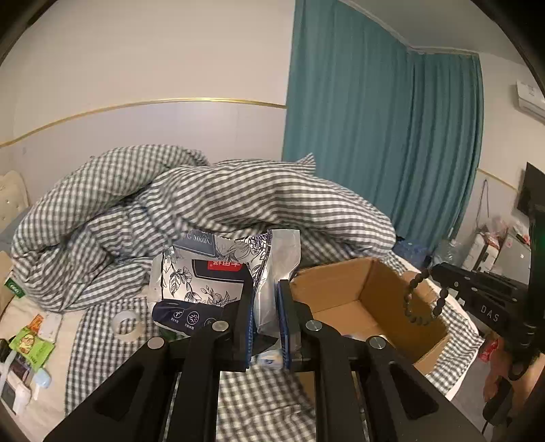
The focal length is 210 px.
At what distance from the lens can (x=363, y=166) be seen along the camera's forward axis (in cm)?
184.2

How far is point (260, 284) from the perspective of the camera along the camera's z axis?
120 millimetres

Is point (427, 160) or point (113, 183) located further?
point (427, 160)

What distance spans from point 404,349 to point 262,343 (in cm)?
45.6

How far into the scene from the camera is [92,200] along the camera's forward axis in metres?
0.349

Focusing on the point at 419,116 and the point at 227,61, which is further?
the point at 419,116

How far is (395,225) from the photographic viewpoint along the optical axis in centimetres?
225.9

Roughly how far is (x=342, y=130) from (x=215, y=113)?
3.539 ft

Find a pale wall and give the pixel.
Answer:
(153, 61)

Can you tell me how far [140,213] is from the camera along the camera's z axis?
19.25 inches

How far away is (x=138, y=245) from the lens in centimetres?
47.9

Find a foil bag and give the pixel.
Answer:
[204, 282]

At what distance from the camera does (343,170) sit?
1.782 meters

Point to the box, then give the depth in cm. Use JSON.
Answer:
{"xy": [374, 292], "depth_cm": 47.5}

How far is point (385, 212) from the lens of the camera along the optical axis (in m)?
2.243

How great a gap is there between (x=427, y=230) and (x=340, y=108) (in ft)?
5.266

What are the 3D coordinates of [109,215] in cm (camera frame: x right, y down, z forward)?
(-39.8, -4.6, 43.1)

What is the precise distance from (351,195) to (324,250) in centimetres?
20.0

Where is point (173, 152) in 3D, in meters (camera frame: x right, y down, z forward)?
(-0.260, -0.229, 0.530)

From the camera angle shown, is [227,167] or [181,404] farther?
[227,167]

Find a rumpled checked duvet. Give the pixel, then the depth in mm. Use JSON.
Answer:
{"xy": [211, 203], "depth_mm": 479}
